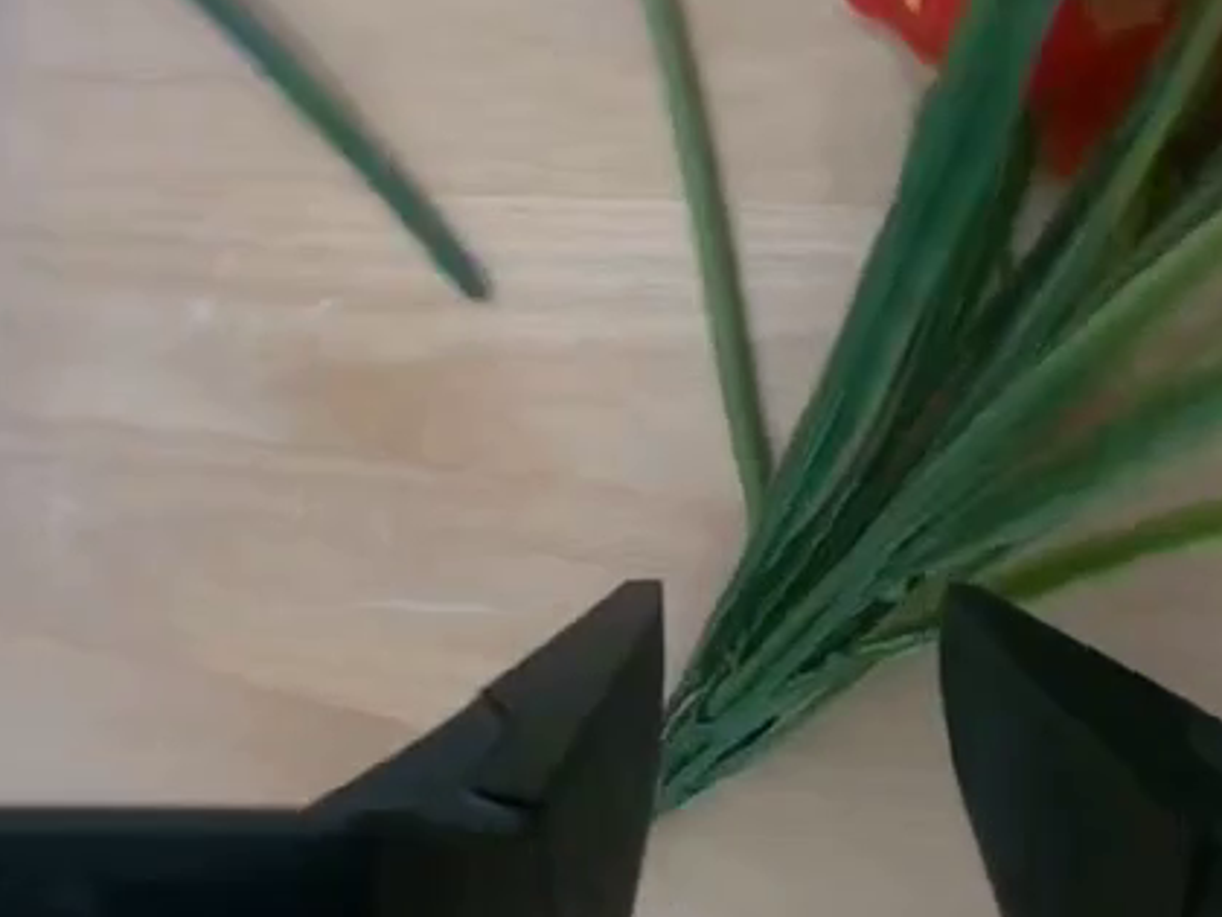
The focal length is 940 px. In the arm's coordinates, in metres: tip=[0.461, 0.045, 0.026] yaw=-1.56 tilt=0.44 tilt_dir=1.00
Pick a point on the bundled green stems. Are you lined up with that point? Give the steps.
Bundled green stems: pixel (787, 665)
Spot straight below the gripper: (849, 575)
Error right in the picture ≈ -0.009 m
Error up in the picture ≈ -0.014 m
Picture right, in the arm's axes = (cos(yaw), sin(yaw)) = (cos(-1.56), sin(-1.56)) = (0.011, -1.000)
Picture up, in the arm's axes = (-sin(yaw), cos(yaw)) = (1.000, 0.011)
Move = error right · picture right + error up · picture up = -0.009 · (0.011, -1.000) + (-0.014) · (1.000, 0.011) = (-0.014, 0.009) m
New position = tip + move = (0.461, 0.045) + (-0.014, 0.009) = (0.447, 0.054) m
Length of the move = √((-0.014)² + 0.009²) = 0.017 m
Lined up (within 0.02 m)? 0.017 < 0.02, so yes
